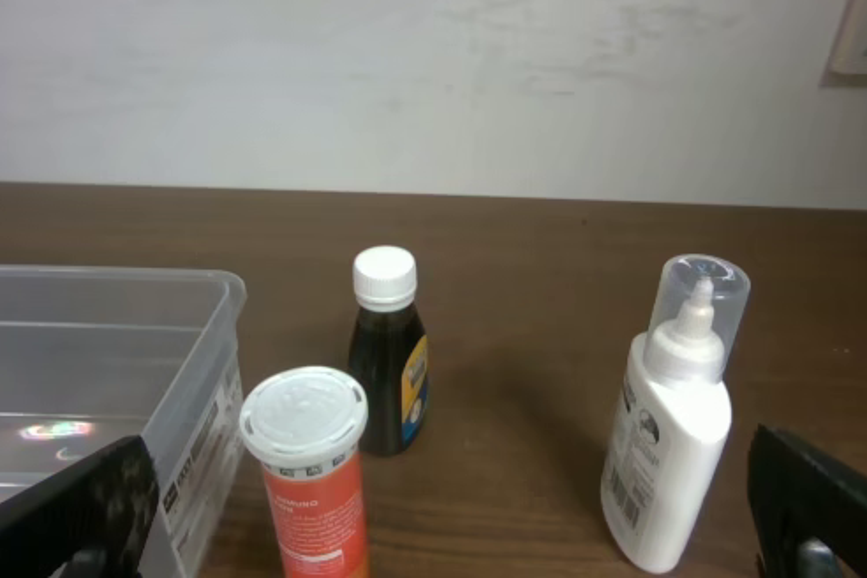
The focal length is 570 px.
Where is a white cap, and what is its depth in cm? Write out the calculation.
Pixel: (385, 272)
Endpoints: (384, 245), (384, 311)
Apparent size = 311 - 245 = 66 px
Actual size ≈ 3.2 cm
Depth = focal length · actual size / apparent size = 570 · 3.2 / 66 = 27.6 cm
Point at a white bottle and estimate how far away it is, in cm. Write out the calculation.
Pixel: (674, 407)
Endpoints: (620, 401), (730, 425)
Apparent size = √((730 - 620)² + (425 - 401)²) = 113 px
Actual size ≈ 4.1 cm
Depth = focal length · actual size / apparent size = 570 · 4.1 / 113 = 20.7 cm
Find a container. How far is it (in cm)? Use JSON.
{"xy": [43, 360], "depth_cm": 31.3}
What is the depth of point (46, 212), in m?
0.579
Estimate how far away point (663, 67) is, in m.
0.547
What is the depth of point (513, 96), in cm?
57.1
